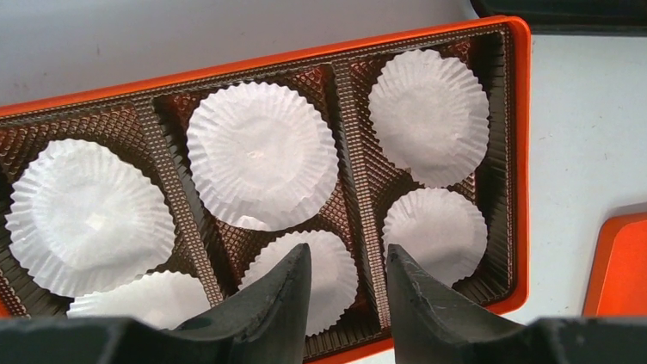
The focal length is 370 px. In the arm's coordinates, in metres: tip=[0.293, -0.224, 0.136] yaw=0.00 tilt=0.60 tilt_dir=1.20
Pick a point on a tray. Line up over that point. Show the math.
Tray: at (161, 105)
Where the gripper would land: (311, 183)
Error right in the image ≈ -0.080 m
Error up in the image ≈ 0.055 m
Image right, in the arm's axes = (cos(yaw), sin(yaw)) = (cos(0.00), sin(0.00)) = (1.000, 0.000)
Image up, in the arm's axes = (-sin(yaw), cos(yaw)) = (0.000, 1.000)
Move = error right * image right + error up * image up = -0.080 * (1.000, 0.000) + 0.055 * (0.000, 1.000) = (-0.080, 0.055) m
Target = tip + move = (0.293, -0.224) + (-0.080, 0.055) = (0.213, -0.169) m
Length of the move = sqrt((-0.080)^2 + 0.055^2) = 0.097 m
Lined up before the move (within 0.02 m)? 0.097 >= 0.02, so no
